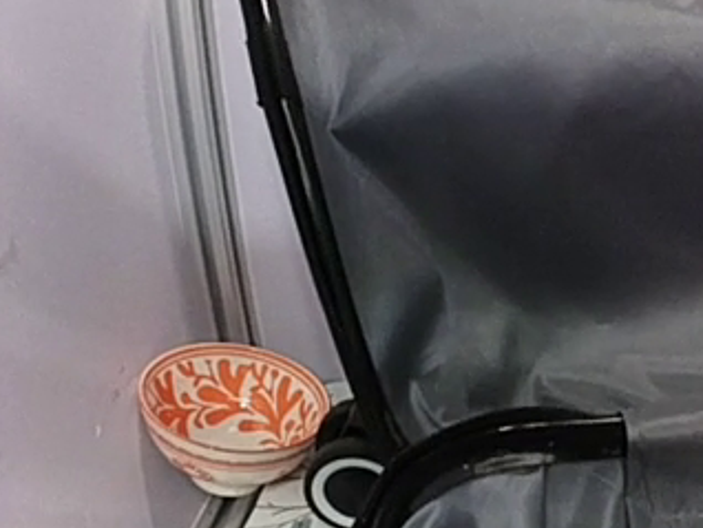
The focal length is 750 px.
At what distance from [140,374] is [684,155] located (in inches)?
12.77

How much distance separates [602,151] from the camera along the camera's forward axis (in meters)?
0.342

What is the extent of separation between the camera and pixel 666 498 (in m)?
0.276

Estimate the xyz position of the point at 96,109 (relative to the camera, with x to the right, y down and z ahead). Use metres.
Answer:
(-0.144, -0.086, 0.401)

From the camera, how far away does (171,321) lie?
0.479 metres

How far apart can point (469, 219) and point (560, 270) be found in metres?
0.052

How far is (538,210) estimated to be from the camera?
35.6 cm

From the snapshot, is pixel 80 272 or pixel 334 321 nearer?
pixel 334 321

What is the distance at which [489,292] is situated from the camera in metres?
0.368

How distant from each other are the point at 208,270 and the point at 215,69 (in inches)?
5.46

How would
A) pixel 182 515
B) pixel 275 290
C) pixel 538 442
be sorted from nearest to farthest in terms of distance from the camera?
pixel 538 442, pixel 182 515, pixel 275 290

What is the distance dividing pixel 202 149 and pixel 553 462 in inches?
12.77

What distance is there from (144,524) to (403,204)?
0.785 feet

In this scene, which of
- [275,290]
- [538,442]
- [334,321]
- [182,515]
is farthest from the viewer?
[275,290]

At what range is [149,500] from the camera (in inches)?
16.65

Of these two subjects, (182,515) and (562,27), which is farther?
(182,515)

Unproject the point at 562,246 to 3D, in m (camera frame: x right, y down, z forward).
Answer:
(0.103, -0.009, 0.360)

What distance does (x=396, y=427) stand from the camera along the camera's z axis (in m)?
0.308

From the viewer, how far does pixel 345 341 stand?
0.315 m

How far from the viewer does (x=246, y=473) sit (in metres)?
0.417

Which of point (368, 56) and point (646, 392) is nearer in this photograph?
point (646, 392)

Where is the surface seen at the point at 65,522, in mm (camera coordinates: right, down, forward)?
(-145, 125, 343)

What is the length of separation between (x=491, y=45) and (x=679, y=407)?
0.182 m
